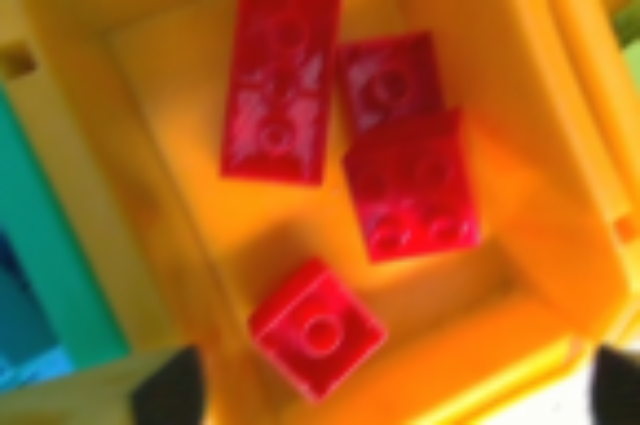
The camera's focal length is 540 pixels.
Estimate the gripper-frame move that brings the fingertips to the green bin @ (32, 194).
left: 7.3 cm, up: 2.2 cm, forward: 2.4 cm
